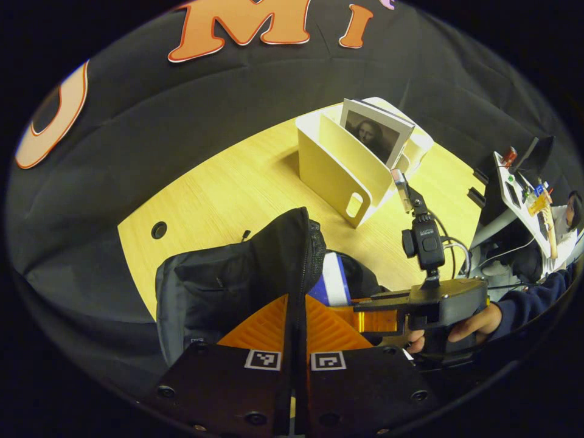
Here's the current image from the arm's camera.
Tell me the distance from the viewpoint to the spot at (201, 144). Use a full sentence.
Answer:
The camera is separated from the spot at (201, 144) by 48.3 cm.
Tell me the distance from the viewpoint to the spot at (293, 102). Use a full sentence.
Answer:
The camera is separated from the spot at (293, 102) by 55.8 cm.
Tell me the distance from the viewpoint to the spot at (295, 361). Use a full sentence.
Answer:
The camera is separated from the spot at (295, 361) by 6.6 cm.
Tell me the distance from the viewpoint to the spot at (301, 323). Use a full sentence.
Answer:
The camera is separated from the spot at (301, 323) by 9.6 cm.
